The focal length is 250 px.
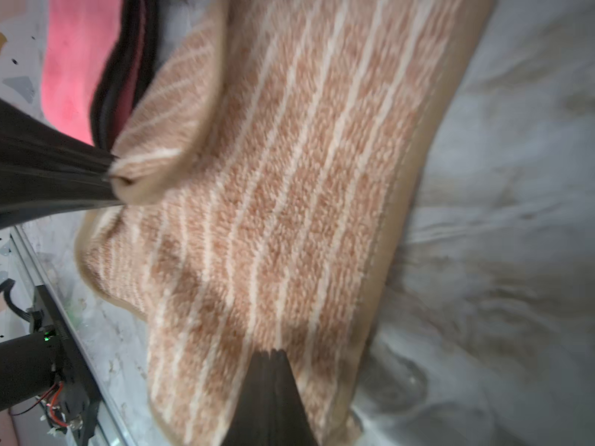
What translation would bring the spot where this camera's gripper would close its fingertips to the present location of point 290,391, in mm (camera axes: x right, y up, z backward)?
(8, 5, 23)

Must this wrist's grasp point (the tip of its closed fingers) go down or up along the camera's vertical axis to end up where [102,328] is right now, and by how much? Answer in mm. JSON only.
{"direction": "down", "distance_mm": 45}

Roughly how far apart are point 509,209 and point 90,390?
33.7cm

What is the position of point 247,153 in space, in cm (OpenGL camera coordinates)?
(-2.2, 2.8, -10.5)

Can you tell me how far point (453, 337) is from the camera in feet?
0.29

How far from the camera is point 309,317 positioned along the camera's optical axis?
0.10 meters

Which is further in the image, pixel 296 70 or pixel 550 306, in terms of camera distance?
pixel 296 70

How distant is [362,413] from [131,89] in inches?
8.80

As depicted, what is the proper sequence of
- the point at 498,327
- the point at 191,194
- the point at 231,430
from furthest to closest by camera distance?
the point at 191,194, the point at 498,327, the point at 231,430

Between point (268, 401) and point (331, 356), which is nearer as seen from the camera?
point (268, 401)

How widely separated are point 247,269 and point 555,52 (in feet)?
0.38

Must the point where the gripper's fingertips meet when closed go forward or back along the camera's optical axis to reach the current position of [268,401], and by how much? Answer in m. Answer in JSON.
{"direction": "back", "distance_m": 0.026}

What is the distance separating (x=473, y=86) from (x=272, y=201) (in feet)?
0.24

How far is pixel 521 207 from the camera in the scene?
0.264 ft

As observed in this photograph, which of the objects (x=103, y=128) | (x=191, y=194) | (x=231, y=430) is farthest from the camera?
(x=103, y=128)

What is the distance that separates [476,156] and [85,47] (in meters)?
0.27

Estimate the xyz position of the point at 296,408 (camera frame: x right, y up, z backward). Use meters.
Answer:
(-0.001, -0.046, -0.067)

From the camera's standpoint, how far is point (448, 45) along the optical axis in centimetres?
8.6

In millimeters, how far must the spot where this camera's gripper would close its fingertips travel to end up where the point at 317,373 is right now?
18

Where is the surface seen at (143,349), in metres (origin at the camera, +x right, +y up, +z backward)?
(-0.122, -0.092, -0.184)

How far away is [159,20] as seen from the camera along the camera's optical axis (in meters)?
0.17

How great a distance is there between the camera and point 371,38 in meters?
0.09

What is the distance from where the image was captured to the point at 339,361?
0.10 metres

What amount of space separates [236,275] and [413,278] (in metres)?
0.07

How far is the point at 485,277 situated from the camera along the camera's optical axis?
0.09m

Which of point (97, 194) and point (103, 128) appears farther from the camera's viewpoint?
point (103, 128)

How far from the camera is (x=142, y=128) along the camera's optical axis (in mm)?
109
